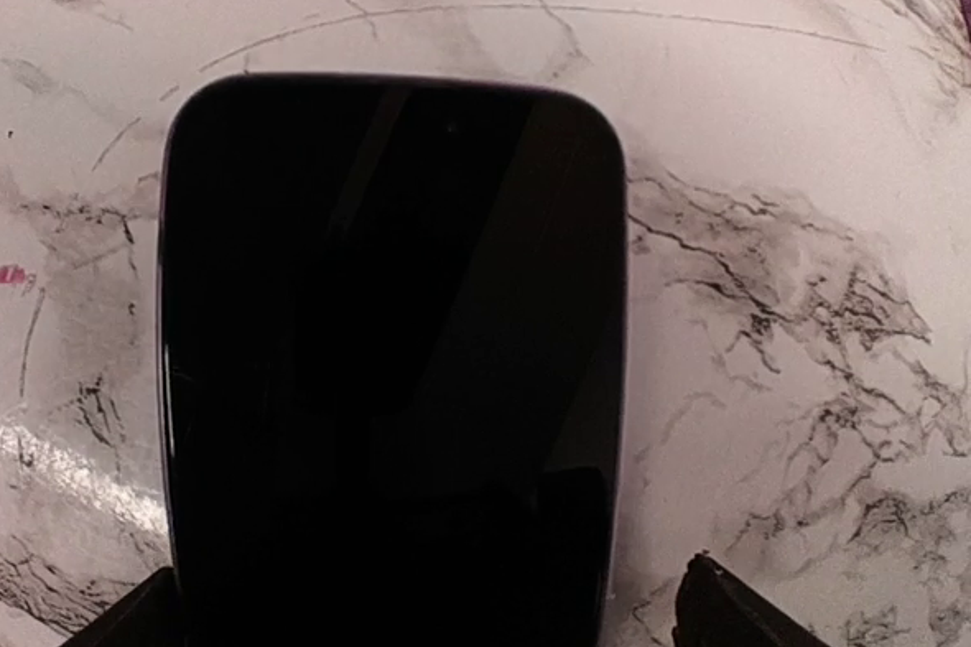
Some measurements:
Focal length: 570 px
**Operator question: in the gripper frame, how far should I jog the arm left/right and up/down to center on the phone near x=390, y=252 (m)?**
left by 0.007, up by 0.060

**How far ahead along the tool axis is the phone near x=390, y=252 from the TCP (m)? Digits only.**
0.017

